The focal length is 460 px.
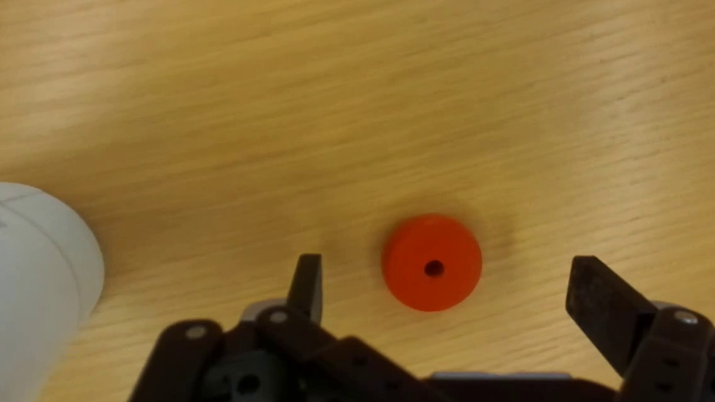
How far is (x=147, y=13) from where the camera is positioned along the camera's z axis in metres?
0.145

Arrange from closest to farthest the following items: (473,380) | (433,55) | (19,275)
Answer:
(473,380) < (19,275) < (433,55)

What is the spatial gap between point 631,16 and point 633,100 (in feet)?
0.094

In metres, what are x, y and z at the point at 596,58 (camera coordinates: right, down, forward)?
(0.083, -0.049, 0.161)

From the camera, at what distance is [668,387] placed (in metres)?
0.084

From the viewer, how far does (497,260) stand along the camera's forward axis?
180mm

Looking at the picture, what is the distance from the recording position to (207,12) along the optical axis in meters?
0.146

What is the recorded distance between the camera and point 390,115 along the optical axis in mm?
160

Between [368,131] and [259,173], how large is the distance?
0.041m

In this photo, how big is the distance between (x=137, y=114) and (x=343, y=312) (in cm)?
10.2

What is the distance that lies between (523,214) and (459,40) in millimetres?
69

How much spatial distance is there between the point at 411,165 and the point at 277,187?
4.8 centimetres

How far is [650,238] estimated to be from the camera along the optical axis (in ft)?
0.600

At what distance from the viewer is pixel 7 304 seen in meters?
0.115

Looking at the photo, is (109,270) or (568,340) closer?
(109,270)

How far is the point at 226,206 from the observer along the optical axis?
0.164 m

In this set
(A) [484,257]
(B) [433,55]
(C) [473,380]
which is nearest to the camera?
(C) [473,380]

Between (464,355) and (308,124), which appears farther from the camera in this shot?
(464,355)

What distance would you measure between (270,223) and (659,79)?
0.486 ft

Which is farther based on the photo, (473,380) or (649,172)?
(649,172)

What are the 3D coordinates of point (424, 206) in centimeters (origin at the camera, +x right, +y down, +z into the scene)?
(2.5, 0.2, 17.1)

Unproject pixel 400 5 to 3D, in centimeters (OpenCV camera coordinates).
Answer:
(1.4, -6.3, 15.0)

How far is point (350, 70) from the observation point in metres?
0.155
